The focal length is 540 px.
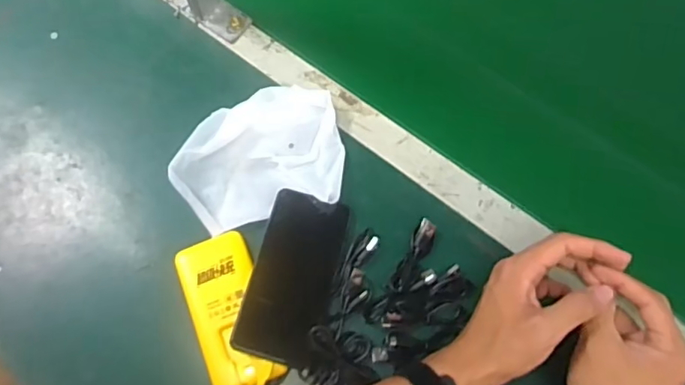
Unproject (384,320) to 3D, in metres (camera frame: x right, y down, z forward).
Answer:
(0.036, 0.116, 0.496)

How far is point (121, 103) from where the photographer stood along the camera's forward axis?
1.878 feet

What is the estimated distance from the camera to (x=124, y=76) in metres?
0.583

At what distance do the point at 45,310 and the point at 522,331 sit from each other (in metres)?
0.423

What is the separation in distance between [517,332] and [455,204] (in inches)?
5.88

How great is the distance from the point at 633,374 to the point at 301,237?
28.0 centimetres

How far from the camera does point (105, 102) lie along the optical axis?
57.3 cm

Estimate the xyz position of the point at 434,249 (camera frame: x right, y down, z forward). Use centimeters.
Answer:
(8.4, 5.3, 52.2)

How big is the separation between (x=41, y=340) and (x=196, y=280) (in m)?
0.157

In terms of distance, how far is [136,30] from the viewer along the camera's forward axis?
602 mm

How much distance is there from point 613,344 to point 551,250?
80mm

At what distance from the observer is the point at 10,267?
505 mm

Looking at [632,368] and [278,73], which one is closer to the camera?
[632,368]

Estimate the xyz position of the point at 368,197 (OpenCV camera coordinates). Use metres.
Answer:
(0.024, 0.005, 0.540)

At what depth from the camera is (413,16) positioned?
805 millimetres

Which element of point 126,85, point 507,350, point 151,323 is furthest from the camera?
point 126,85

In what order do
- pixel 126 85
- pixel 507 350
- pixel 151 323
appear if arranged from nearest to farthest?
pixel 507 350
pixel 151 323
pixel 126 85

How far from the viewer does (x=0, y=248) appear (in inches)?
20.15

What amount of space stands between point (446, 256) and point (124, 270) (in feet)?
1.014

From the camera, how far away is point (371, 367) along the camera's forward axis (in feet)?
1.587

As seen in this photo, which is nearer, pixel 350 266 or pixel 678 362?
pixel 678 362

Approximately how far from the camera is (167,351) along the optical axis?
0.494 m

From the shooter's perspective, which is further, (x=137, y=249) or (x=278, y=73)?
(x=278, y=73)
